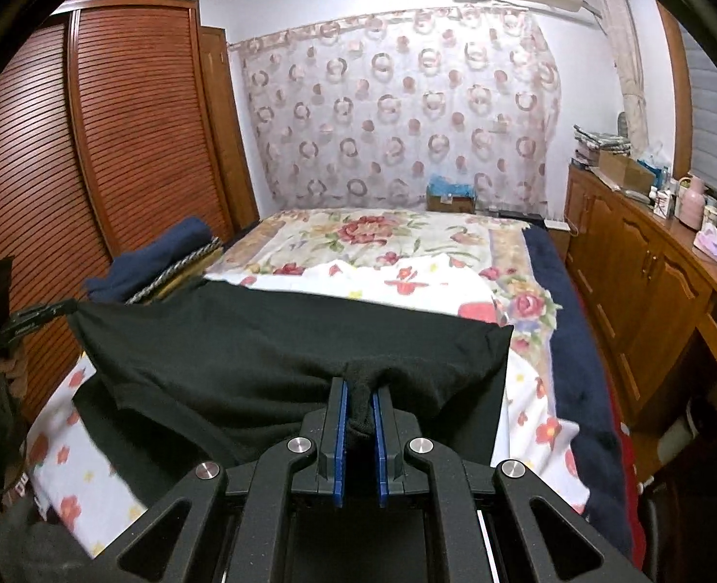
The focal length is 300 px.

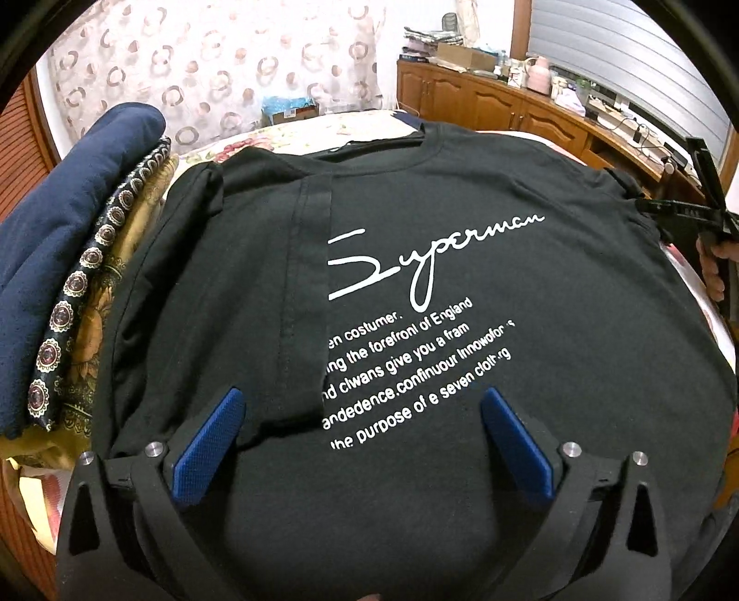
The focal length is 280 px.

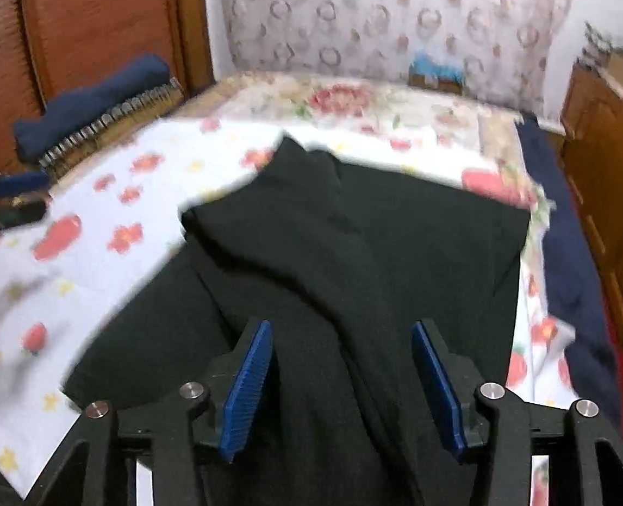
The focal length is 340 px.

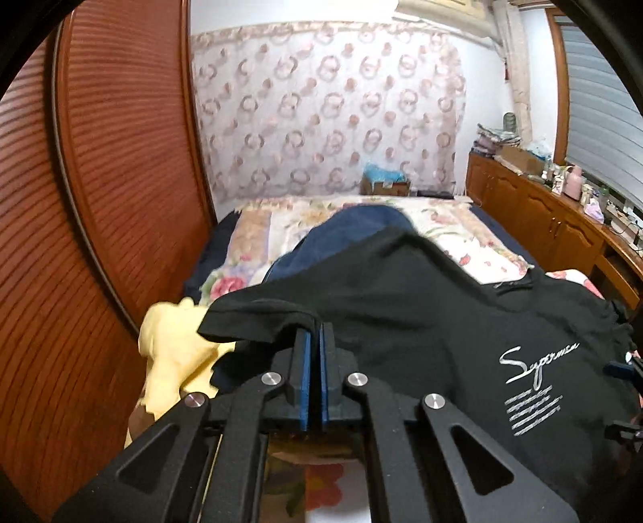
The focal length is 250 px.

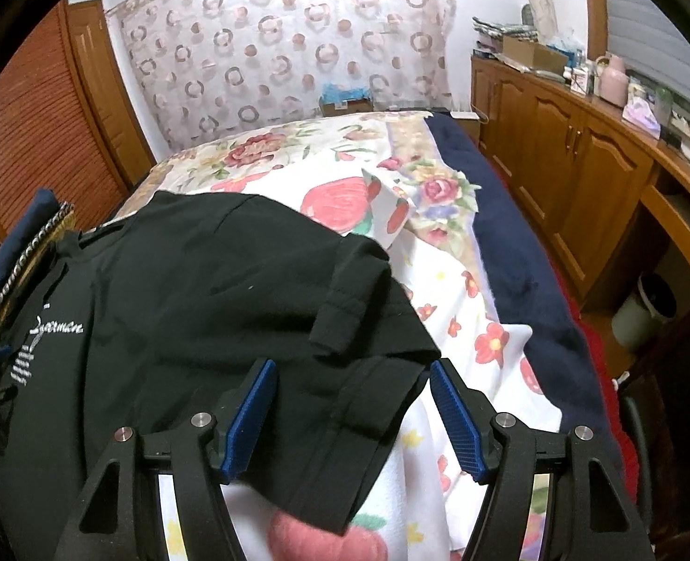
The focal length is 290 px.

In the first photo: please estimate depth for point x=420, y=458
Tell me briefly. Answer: 0.07 m.
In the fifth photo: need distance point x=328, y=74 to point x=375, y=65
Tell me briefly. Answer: Somewhere around 0.28 m.
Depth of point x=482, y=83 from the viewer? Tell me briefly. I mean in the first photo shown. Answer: Depth: 1.40 m.
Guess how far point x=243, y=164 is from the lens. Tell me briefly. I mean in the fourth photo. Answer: Approximately 1.70 m.
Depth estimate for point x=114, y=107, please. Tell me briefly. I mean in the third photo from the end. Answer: I'd estimate 0.45 m.
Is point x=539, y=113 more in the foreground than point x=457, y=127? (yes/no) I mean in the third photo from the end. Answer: no
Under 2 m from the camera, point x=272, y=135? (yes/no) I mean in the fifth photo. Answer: yes
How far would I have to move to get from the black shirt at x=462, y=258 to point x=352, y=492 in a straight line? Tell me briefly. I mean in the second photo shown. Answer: About 0.13 m, straight-line.
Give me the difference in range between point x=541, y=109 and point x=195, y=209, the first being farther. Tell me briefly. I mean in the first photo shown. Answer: Roughly 0.20 m farther from the camera.
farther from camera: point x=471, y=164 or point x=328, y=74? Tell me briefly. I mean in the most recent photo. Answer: That would be point x=328, y=74.
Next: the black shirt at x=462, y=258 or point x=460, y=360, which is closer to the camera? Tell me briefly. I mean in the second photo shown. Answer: Point x=460, y=360 is closer.
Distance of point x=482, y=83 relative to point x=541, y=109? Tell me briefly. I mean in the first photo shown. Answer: Just about 0.39 m.
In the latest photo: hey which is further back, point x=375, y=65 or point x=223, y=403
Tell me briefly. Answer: The more distant is point x=375, y=65.
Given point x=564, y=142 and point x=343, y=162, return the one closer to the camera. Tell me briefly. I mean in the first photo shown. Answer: Pretty sure it's point x=564, y=142.
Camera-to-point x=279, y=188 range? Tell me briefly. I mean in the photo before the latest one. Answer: It's about 1.83 m away.
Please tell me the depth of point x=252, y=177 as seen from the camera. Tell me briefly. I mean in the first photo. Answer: The camera is 2.15 m from point x=252, y=177.
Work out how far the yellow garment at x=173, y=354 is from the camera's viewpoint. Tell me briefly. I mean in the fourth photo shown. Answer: I'd estimate 0.29 m.
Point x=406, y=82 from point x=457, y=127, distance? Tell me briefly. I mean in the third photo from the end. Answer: Best guess: 0.96 m.
